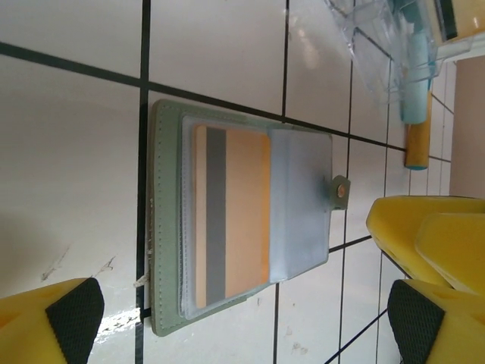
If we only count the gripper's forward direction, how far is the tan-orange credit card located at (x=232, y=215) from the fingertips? about 6.4 centimeters
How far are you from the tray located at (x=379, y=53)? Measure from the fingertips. about 31.0 centimeters
